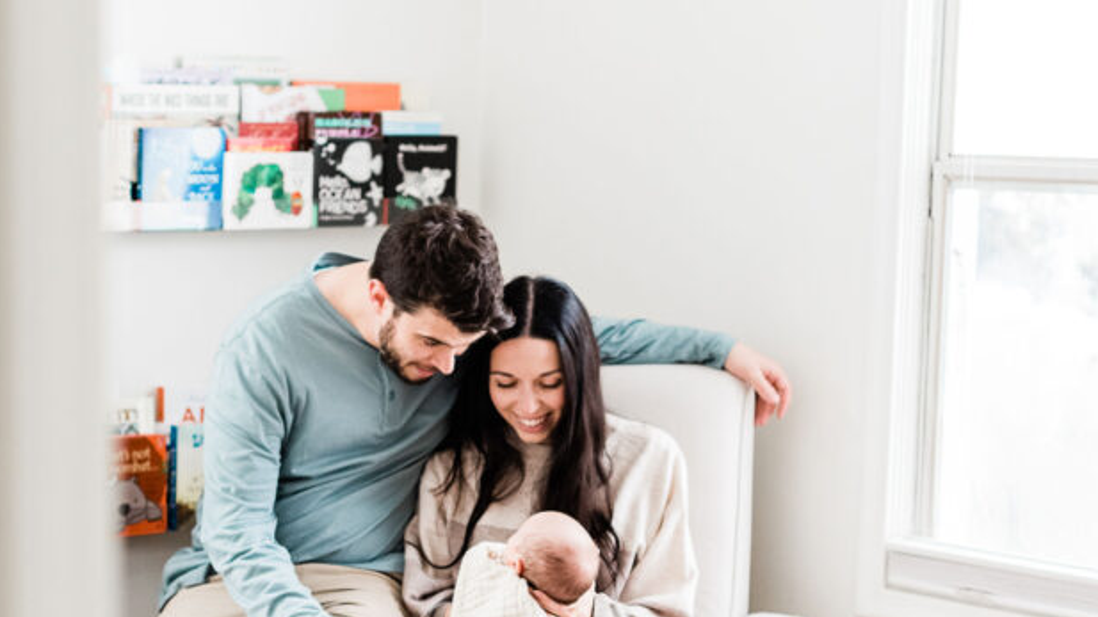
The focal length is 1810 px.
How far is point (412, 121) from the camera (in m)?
3.176
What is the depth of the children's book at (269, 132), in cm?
299.2
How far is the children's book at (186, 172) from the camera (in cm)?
290.0
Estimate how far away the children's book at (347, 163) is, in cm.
310.5
